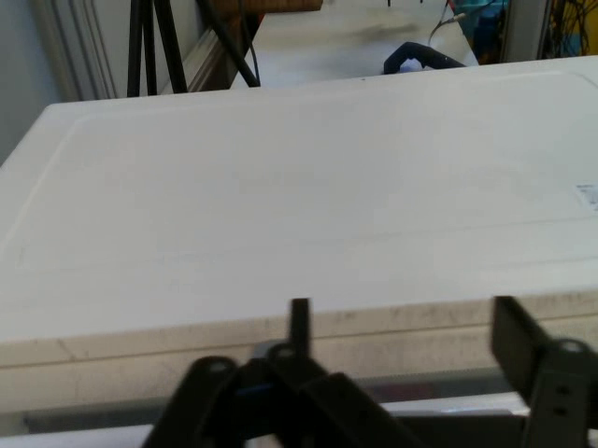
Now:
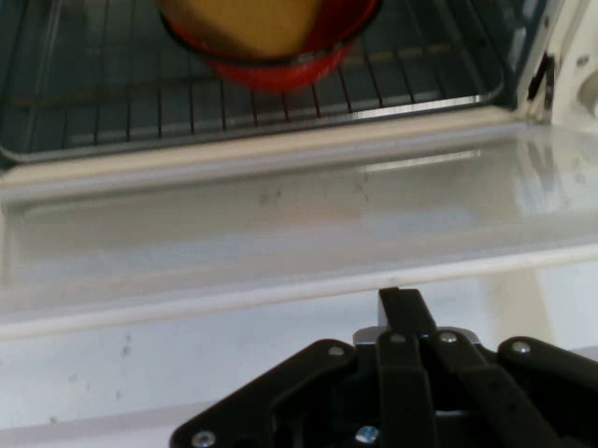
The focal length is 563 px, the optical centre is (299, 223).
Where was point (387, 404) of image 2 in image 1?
on the gripper
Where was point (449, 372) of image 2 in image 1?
on the gripper
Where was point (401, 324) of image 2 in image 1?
on the gripper
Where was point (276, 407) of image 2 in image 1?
on the gripper
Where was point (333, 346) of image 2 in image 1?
on the gripper
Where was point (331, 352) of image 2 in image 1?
on the gripper
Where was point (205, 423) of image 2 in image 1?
on the gripper
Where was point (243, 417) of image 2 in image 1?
on the gripper
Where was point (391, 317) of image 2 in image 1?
on the gripper
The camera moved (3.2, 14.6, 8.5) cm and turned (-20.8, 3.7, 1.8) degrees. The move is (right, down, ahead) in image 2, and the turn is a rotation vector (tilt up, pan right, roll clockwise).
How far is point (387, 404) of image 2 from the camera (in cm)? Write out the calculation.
Same point in image 1: it moves with the camera, so can't triangulate
Depth ≈ 10.5 cm
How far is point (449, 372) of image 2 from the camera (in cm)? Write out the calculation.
Same point in image 1: it moves with the camera, so can't triangulate
Depth ≈ 12.0 cm
